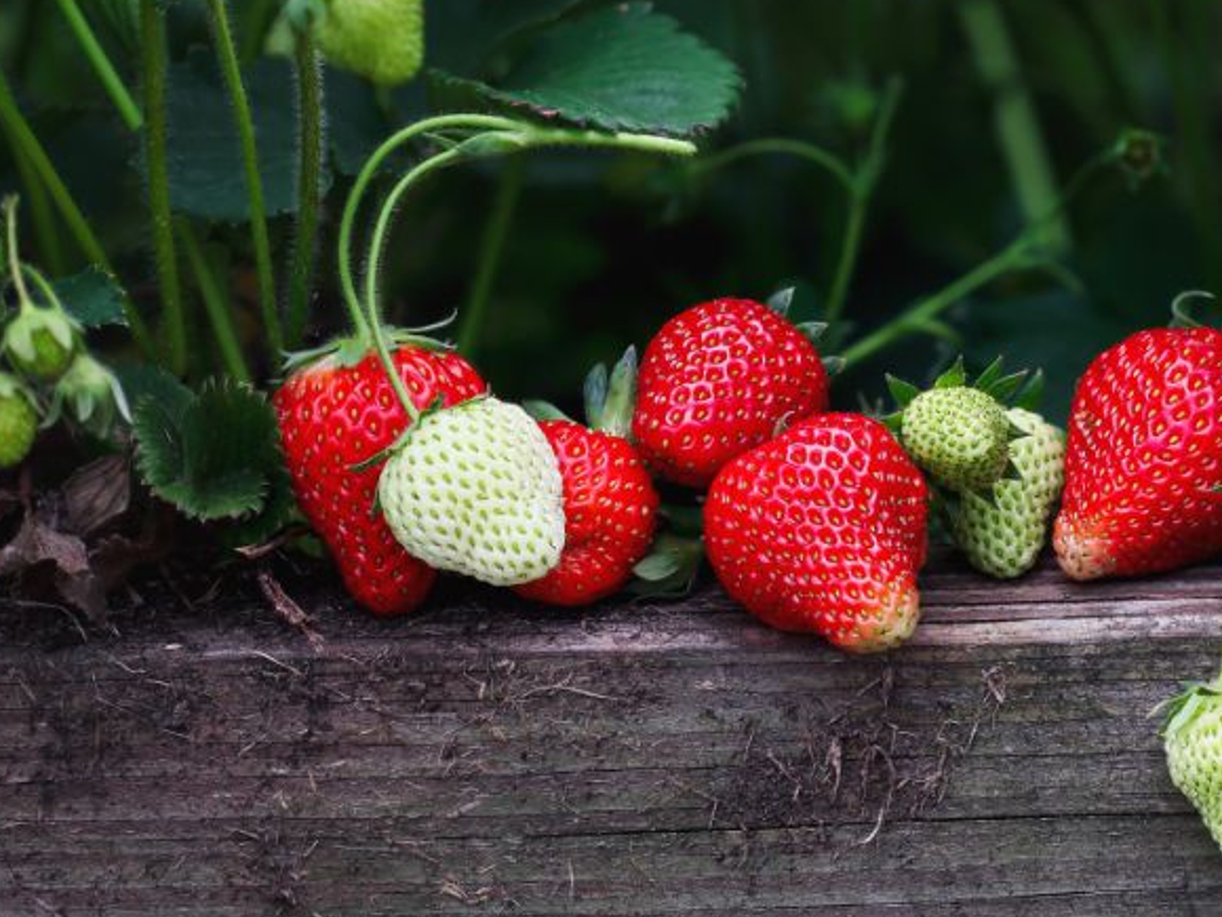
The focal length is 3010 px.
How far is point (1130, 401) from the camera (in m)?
0.501
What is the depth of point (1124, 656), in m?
0.485
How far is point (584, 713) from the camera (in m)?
0.483
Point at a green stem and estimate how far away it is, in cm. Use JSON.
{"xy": [154, 152], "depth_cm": 48.1}
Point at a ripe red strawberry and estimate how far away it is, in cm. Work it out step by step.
Position in the image: (344, 466)
Edges: (359, 606), (365, 355)
Size in the image = sqrt((365 - 359)^2 + (606 - 355)^2) = 251 px
Actual size: about 4.0 cm
Distance from the camera = focal length * actual size / size in the image = 3010 * 4.0 / 251 = 48.0 cm
